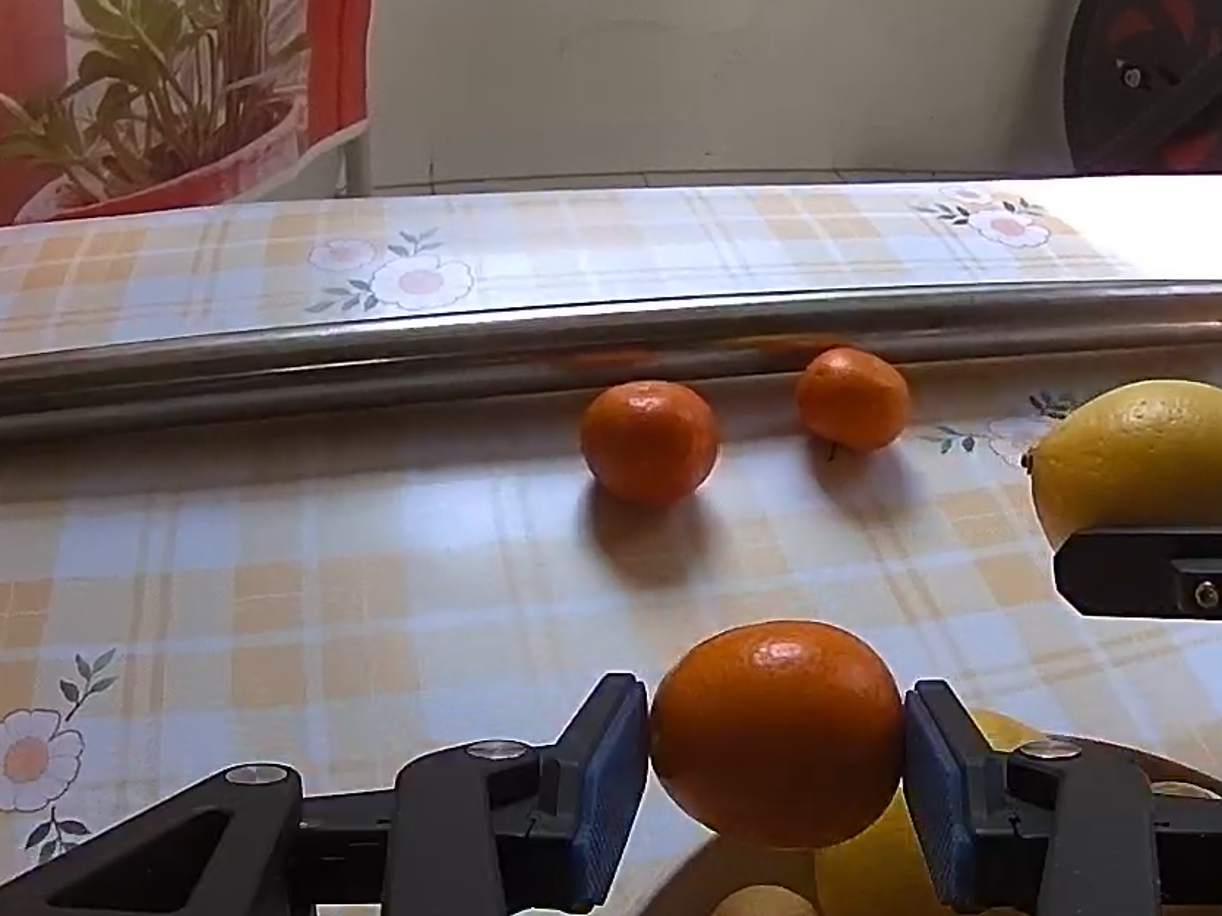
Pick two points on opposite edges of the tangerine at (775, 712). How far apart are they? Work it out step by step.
Actual size ~ 3.2 cm
Edge pixels: (775, 622), (775, 847)
Size in pixels = 847 - 622 = 225 px
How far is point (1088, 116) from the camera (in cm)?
143.8
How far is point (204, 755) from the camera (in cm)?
22.7
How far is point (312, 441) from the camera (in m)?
0.315
